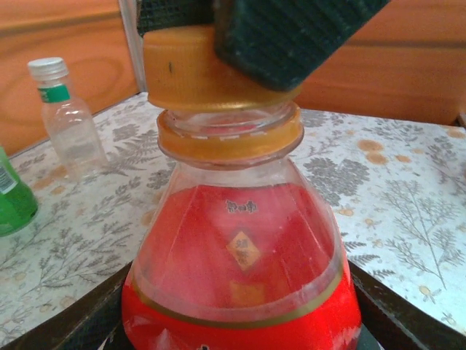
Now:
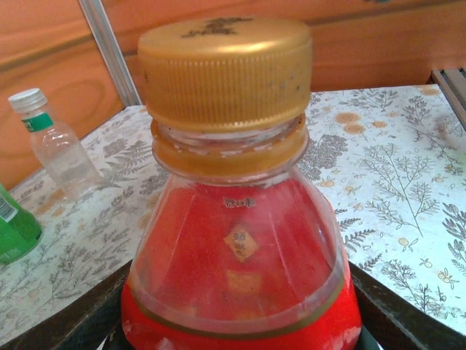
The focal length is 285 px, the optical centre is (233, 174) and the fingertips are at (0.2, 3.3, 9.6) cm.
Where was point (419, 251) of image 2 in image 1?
[441, 304]
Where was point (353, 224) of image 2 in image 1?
[371, 261]
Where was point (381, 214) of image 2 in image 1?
[402, 256]
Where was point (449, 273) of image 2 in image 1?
out of view
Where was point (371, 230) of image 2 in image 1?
[391, 271]
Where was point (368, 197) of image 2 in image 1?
[389, 235]
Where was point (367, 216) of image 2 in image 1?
[387, 255]
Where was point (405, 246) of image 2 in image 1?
[426, 296]
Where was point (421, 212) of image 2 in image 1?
[444, 261]
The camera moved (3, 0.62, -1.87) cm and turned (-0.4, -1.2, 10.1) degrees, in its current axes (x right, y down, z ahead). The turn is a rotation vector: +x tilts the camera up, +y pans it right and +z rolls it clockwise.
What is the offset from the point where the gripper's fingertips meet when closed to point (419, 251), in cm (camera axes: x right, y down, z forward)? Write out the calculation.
Match in image 1: (441, 304)
Lens distortion: small
Corrected for the turn = (441, 304) rotated by (0.4, 1.2, -10.1) degrees = (470, 264)
Shift in x = 470 - 419 = 51 px
Pixels from centre = 470 - 233 = 237 px
Depth = (focal length * move right - pixels from centre * move ahead) / shift = (285 * 3 - 237 * (-1.87)) / 51 = (855 - (-443.19)) / 51 = 1298.19 / 51 = 25.5 cm
Right of the camera: about 16.8 cm
Down from the camera: about 7.0 cm
Offset = (right, down, depth) - fingertips = (16.8, 7.0, 25.5) - (0.2, 3.3, 9.6) = (16.6, 3.7, 15.9) cm
Between the fingers? no
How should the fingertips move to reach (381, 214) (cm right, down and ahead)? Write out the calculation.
Match in image 1: (402, 256)
Lens distortion: small
Corrected for the turn = (402, 256) rotated by (0.4, 1.2, -10.1) degrees = (422, 223)
Shift in x = 422 - 381 = 41 px
Pixels from centre = 422 - 233 = 189 px
Depth = (focal length * move right - pixels from centre * move ahead) / shift = (285 * 3 - 189 * (-1.87)) / 41 = (855 - (-353.43)) / 41 = 1208.43 / 41 = 29.5 cm
Right of the camera: about 15.5 cm
Down from the camera: about 4.2 cm
Offset = (right, down, depth) - fingertips = (15.5, 4.2, 29.5) - (0.2, 3.3, 9.6) = (15.3, 0.9, 19.9) cm
Between the fingers? no
